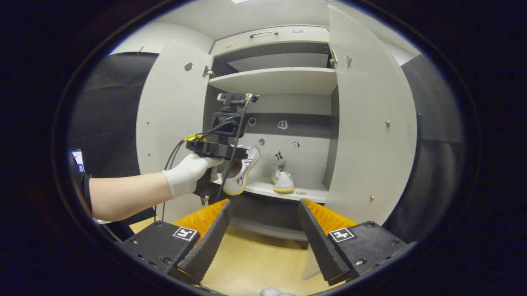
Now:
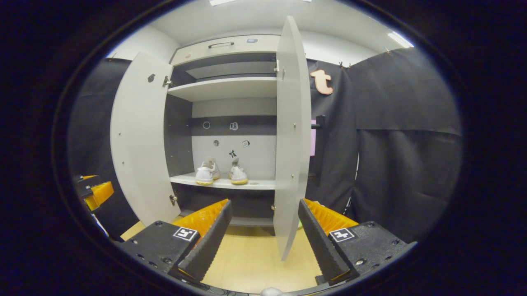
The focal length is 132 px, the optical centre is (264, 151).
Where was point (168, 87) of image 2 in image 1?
[209, 77]
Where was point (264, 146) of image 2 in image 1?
[315, 149]
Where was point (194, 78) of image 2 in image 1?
[237, 71]
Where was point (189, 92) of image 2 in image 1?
[233, 83]
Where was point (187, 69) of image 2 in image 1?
[229, 61]
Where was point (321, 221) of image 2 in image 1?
on the gripper
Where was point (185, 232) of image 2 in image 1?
on the gripper
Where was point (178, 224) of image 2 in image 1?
on the gripper
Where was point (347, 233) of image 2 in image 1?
on the gripper
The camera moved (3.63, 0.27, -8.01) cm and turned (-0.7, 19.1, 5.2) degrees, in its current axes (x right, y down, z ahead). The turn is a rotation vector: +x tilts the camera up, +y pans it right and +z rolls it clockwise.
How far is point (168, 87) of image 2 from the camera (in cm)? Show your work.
Same point in image 1: (209, 77)
Lens distortion: too large to triangulate
Depth by eye ≈ 39.9 cm
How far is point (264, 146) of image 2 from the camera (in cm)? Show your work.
Same point in image 1: (315, 149)
Lens distortion: small
Corrected for the turn = (315, 149) rotated by (0.7, -19.1, -5.2) degrees = (268, 145)
Shift in x = 268 - 264 = 4 px, too small to triangulate
Depth by eye ≈ 73.5 cm
